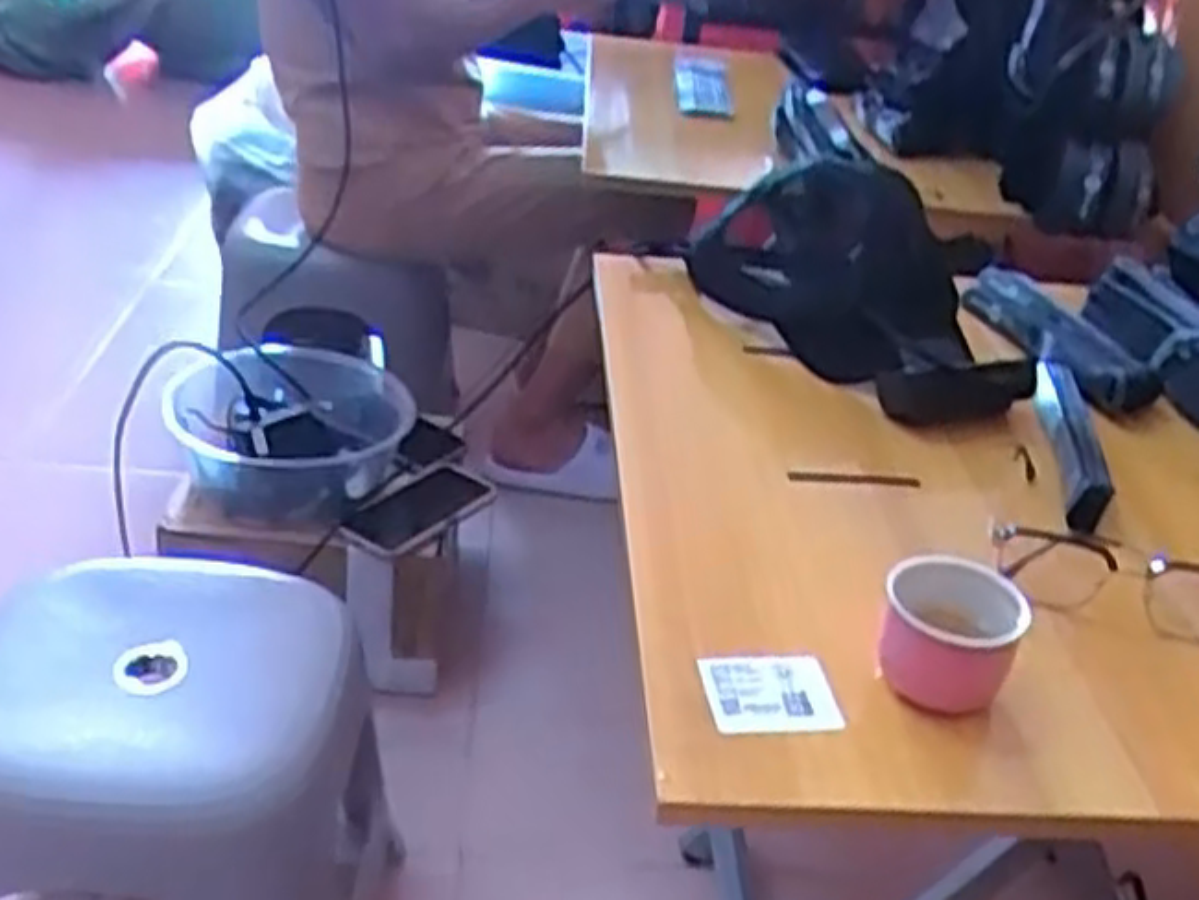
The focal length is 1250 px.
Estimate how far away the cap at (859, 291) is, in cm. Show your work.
Endpoints: (745, 190), (1030, 397)
Actual size ≈ 24.9 cm
Size in the image = √((1030 − 745)² + (397 − 190)²) = 352 px
Depth = focal length × actual size ÷ size in the image = 1250 × 24.9 ÷ 352 = 88.4 cm
